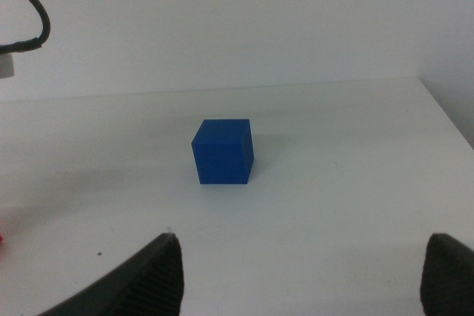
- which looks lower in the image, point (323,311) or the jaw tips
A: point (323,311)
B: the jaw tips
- A
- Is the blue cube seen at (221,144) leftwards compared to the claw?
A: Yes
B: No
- A
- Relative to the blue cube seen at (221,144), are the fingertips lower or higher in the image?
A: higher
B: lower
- B
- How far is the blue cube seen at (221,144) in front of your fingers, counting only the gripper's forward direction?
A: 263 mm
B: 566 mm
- A
